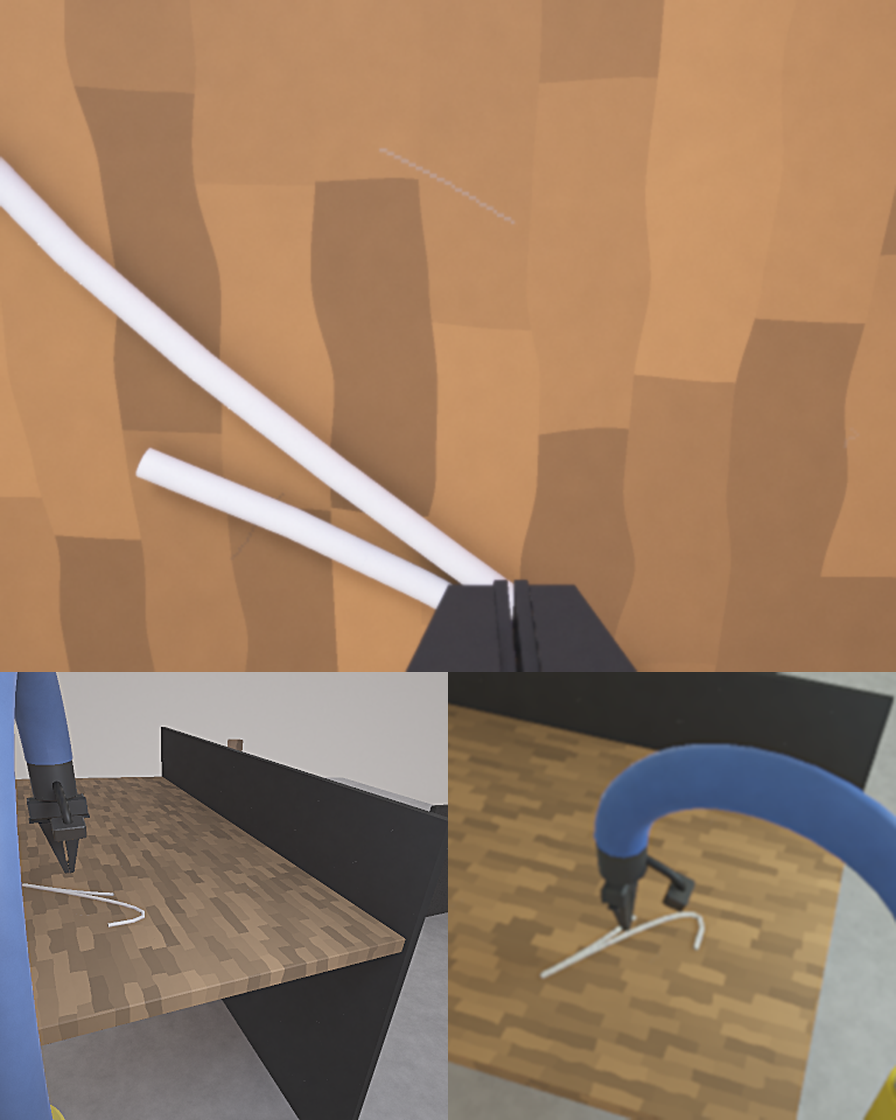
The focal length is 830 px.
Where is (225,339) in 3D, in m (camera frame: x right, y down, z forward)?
(-0.045, 0.001, 0.169)

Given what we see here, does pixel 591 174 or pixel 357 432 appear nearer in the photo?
pixel 591 174

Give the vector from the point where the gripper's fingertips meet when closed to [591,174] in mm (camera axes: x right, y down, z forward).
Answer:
(19, -66, 46)

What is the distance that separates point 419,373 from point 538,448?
30mm

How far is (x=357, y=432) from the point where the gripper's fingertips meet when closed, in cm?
7.3

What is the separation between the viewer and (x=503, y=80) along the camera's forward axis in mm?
149

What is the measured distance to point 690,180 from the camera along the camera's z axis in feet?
0.503

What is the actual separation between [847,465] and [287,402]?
116mm

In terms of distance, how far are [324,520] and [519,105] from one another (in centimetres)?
9.6

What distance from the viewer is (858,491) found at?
0.566 feet

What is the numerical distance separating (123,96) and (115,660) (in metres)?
0.130

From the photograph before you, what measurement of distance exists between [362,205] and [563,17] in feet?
0.163

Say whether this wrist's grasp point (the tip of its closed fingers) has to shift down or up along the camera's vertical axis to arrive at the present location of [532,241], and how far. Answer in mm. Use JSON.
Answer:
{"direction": "up", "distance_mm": 54}

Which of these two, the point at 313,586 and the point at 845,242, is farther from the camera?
the point at 313,586

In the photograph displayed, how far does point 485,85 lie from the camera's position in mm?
150

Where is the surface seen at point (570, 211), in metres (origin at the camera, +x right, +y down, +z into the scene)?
(0.023, -0.024, 0.156)

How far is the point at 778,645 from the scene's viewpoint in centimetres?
18.6

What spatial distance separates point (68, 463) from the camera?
180 millimetres

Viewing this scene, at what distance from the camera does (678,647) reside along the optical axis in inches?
7.39

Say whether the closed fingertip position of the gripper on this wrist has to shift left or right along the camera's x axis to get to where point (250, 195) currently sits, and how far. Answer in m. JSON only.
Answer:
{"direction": "left", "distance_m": 0.046}

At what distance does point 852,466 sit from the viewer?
0.171 meters

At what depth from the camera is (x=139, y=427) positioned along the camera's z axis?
0.177 metres

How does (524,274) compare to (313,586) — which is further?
(313,586)

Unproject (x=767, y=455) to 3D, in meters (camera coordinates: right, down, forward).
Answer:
(0.066, 0.025, 0.171)

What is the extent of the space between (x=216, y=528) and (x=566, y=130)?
0.371ft
